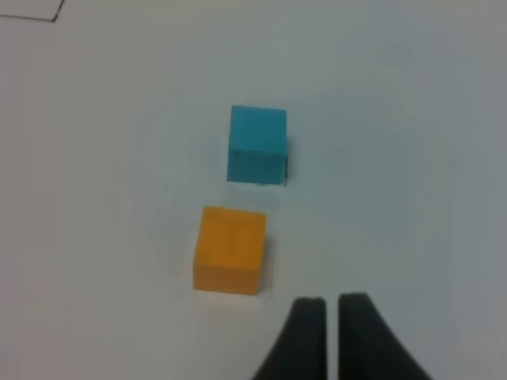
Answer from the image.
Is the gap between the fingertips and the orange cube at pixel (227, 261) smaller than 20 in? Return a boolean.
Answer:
True
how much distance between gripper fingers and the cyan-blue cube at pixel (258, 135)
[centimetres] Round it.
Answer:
About 29 cm
